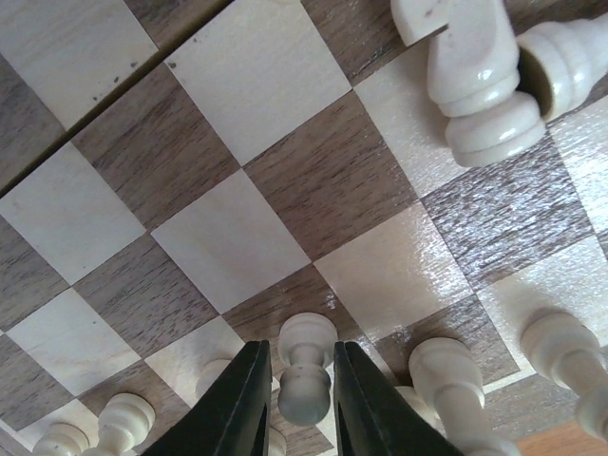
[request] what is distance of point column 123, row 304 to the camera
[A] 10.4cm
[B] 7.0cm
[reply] [A] 10.4cm
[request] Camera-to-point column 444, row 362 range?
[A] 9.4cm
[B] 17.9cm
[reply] [A] 9.4cm
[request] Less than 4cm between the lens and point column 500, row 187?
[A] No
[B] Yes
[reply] [A] No
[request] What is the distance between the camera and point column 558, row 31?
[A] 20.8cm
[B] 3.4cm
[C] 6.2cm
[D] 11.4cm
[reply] [C] 6.2cm
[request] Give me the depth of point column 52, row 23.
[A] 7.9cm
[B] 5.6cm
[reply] [A] 7.9cm
